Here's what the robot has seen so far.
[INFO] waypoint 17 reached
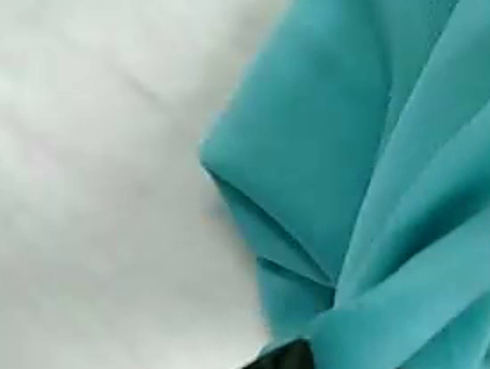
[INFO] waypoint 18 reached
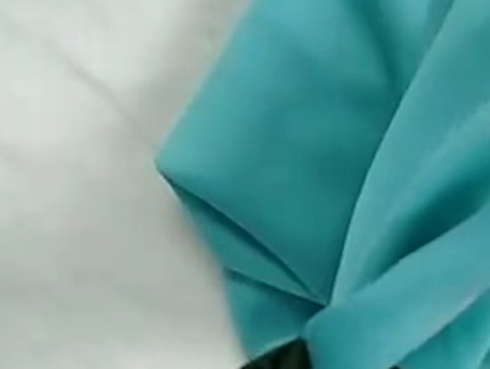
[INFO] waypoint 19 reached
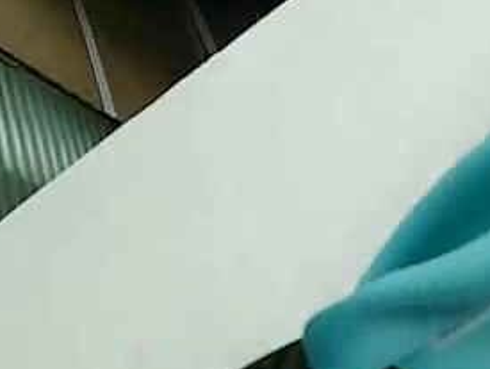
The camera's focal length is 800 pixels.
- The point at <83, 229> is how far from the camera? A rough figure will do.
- Roughly 0.57 metres.
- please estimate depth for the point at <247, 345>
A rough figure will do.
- Around 0.45 metres.
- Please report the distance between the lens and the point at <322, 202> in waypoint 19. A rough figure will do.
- About 0.46 metres from the camera.
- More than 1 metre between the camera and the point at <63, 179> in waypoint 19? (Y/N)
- N
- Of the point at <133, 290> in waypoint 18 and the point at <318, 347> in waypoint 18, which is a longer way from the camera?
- It would be the point at <133, 290> in waypoint 18.
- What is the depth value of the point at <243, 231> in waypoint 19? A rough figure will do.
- Its depth is about 0.49 metres.
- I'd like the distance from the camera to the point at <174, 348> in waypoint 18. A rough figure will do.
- Roughly 0.21 metres from the viewpoint.
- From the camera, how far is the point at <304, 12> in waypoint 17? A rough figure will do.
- About 0.19 metres.
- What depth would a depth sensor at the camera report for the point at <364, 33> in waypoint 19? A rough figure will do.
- I'd estimate 0.49 metres.
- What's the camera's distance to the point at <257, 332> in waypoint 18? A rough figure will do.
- I'd estimate 0.20 metres.
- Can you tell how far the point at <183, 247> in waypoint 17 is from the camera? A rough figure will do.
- About 0.22 metres from the camera.
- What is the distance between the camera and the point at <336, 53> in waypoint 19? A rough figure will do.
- The point at <336, 53> in waypoint 19 sits about 0.50 metres away.
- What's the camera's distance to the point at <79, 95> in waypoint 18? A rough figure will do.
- 0.20 metres, roughly.
